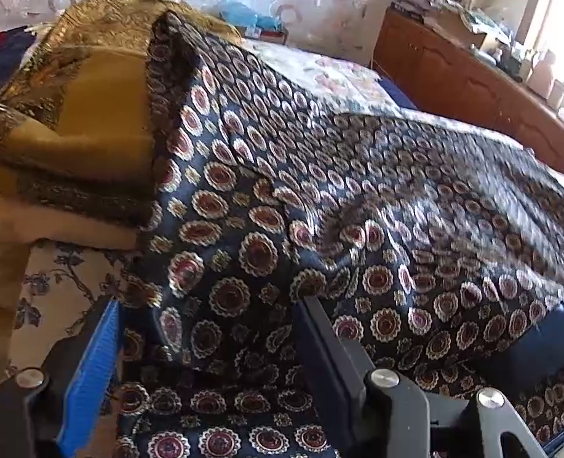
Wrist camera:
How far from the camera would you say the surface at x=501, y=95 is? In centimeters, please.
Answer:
140.8
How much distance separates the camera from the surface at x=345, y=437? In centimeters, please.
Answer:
6.8
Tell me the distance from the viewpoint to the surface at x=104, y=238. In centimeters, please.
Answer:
18.2
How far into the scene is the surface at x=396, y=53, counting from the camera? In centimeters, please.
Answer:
204.4
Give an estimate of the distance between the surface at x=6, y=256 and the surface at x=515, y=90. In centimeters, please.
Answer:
176.9
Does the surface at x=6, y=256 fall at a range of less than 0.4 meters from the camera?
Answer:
yes
